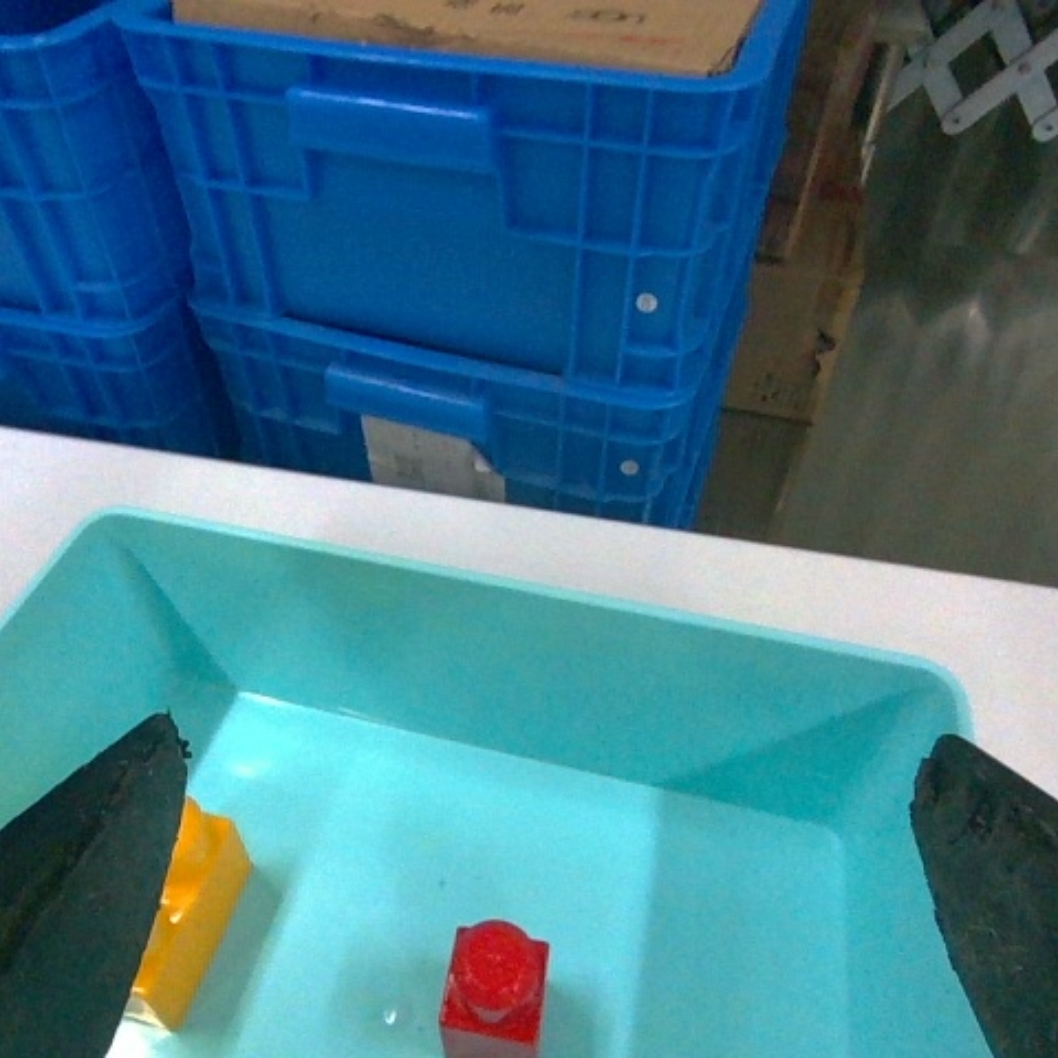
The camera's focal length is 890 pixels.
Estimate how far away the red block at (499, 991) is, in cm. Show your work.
True size: about 3.0 cm
Opposite edges: (445, 985), (544, 996)
Size in the image = sqrt((544 - 445)^2 + (996 - 985)^2) = 100 px
Distance from the camera = focal length * true size / size in the image = 890 * 3.0 / 100 = 26.7 cm
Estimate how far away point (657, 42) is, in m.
0.421
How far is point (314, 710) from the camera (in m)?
0.398
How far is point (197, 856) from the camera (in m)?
0.302
